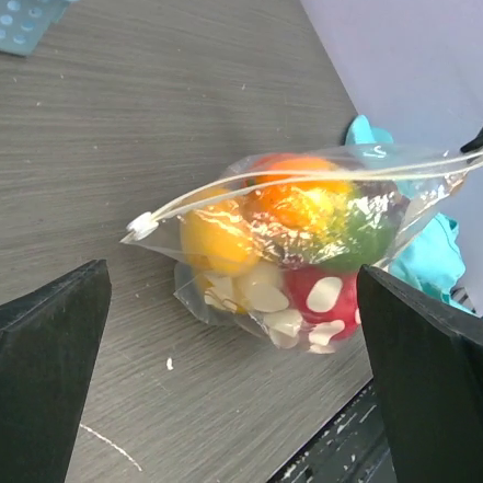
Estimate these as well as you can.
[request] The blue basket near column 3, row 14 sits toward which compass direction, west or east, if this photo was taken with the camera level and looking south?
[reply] east
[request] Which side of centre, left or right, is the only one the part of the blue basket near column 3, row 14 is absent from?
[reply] right
